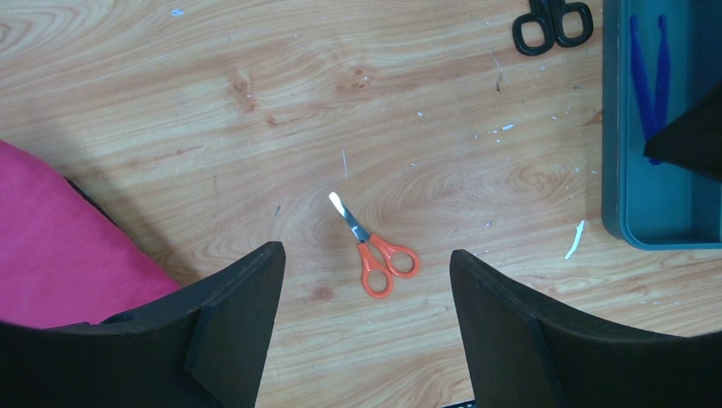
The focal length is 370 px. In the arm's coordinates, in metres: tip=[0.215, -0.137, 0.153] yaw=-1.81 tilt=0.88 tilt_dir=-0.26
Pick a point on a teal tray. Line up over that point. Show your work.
Teal tray: pixel (660, 200)
Spot straight below the gripper: (364, 232)
Error right in the picture ≈ 0.238 m
Error up in the picture ≈ 0.029 m
Picture right, in the arm's axes = (cos(yaw), sin(yaw)) = (cos(-1.81), sin(-1.81)) = (-0.237, -0.972)
Picture up, in the arm's axes = (-sin(yaw), cos(yaw)) = (0.972, -0.237)
Move = error right × picture right + error up × picture up = 0.238 × (-0.237, -0.972) + 0.029 × (0.972, -0.237) = (-0.028, -0.238) m
Goal = tip + move = (0.215, -0.137) + (-0.028, -0.238) = (0.187, -0.375) m
Length of the move = √((-0.028)² + (-0.238)²) = 0.240 m
Lined up before moving (within 0.02 m)? 0.240 ≥ 0.02, so no
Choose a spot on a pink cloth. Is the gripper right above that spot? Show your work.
Pink cloth: pixel (78, 275)
Spot straight below the gripper: (364, 232)
Error right in the picture ≈ -0.191 m
Error up in the picture ≈ -0.029 m
Picture right, in the arm's axes = (cos(yaw), sin(yaw)) = (cos(-1.81), sin(-1.81)) = (-0.237, -0.972)
Picture up, in the arm's axes = (-sin(yaw), cos(yaw)) = (0.972, -0.237)
Move = error right × picture right + error up × picture up = -0.191 × (-0.237, -0.972) + (-0.029) × (0.972, -0.237) = (0.017, 0.193) m
Goal = tip + move = (0.215, -0.137) + (0.017, 0.193) = (0.232, 0.056) m
Length of the move = √(0.017² + 0.193²) = 0.194 m
Lined up (within 0.02 m)? 0.194 ≥ 0.02, so no
